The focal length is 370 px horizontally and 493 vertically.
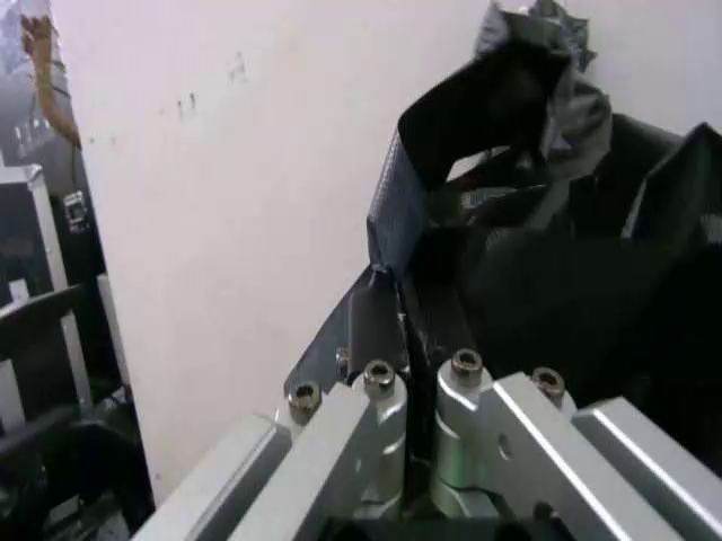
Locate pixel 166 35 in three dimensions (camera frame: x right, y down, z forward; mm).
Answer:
(-272, -255, 519)

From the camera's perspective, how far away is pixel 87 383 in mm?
1059

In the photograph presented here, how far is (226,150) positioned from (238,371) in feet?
0.791

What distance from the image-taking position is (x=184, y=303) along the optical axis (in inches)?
23.47

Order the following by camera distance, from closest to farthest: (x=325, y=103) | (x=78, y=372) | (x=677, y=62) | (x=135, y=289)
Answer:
(x=677, y=62) < (x=325, y=103) < (x=135, y=289) < (x=78, y=372)

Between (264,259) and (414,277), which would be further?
(264,259)

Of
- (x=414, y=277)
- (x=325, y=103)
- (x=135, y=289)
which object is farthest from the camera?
(x=135, y=289)

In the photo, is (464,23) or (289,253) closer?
(464,23)

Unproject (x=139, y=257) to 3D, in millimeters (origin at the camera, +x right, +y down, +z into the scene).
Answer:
(-384, -22, 645)

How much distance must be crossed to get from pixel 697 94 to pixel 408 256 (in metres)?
0.261

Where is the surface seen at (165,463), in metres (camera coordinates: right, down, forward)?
(-0.374, 0.278, 0.711)

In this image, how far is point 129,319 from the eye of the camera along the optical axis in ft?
2.289

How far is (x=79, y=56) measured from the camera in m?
0.634

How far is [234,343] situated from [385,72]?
1.182 feet

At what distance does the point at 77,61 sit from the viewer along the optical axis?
64.1 centimetres

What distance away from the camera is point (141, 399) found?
72.0 centimetres

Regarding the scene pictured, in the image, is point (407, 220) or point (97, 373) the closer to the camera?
point (407, 220)

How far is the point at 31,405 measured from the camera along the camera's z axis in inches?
38.16

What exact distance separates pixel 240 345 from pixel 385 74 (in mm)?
349

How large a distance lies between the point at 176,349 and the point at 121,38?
384mm

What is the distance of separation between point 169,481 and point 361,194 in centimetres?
61.7

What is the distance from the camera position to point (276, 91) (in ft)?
1.427

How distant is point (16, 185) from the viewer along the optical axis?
36.57 inches
